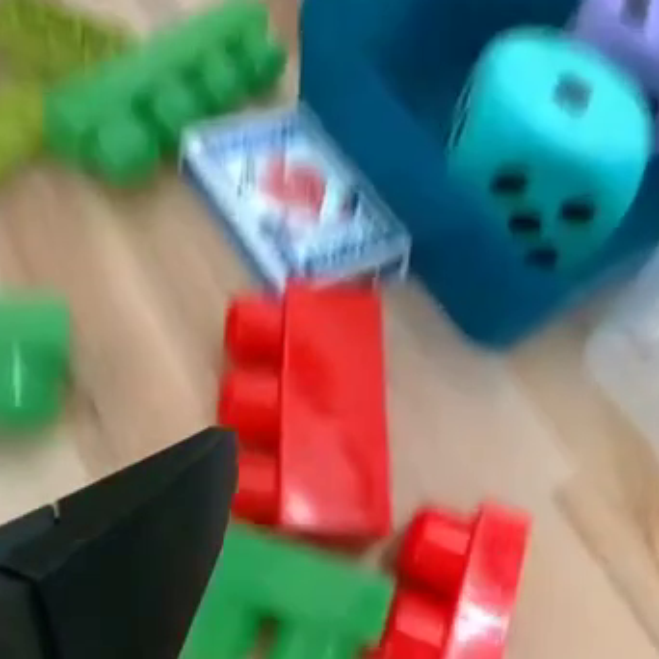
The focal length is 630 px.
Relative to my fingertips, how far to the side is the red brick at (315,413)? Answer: 1.7 inches to the left.
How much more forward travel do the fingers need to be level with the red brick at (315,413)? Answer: Roughly 3.8 inches.
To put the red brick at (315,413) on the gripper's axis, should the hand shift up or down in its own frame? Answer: Down.
